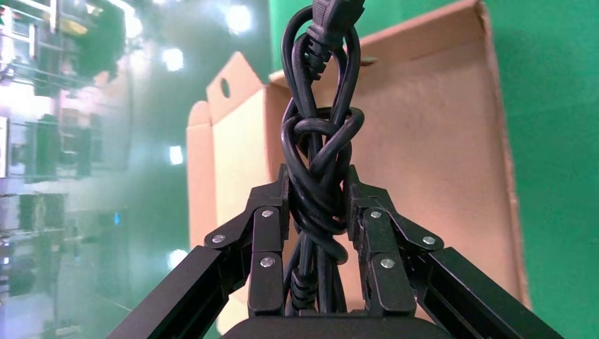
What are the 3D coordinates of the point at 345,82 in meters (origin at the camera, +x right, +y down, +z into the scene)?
(0.020, -0.042, 0.140)

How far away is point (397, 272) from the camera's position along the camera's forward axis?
9.1cm

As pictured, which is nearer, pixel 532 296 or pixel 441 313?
pixel 441 313

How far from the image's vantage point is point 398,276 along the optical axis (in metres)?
0.089

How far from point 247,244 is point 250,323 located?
0.145 feet

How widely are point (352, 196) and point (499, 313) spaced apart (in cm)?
6.8

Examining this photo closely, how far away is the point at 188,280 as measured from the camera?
0.294 feet

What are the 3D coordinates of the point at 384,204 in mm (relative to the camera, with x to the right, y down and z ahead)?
(36, 13, 131)

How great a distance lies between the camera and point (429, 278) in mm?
103

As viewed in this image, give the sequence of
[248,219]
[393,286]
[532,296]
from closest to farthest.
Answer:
[393,286] < [248,219] < [532,296]

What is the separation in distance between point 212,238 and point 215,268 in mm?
13

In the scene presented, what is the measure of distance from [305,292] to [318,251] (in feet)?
0.071

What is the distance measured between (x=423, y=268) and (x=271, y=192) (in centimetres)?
6.9

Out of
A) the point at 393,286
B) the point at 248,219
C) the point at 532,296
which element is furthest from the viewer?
the point at 532,296

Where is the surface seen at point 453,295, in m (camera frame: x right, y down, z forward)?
(0.047, 0.037, 0.093)

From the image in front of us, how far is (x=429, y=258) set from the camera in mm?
102

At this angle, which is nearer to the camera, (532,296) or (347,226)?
(347,226)

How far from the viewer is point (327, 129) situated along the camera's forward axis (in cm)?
14.0

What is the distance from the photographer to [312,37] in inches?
5.30

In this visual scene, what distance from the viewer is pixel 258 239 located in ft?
0.342

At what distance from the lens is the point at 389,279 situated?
0.290 ft

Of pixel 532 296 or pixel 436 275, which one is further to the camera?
pixel 532 296
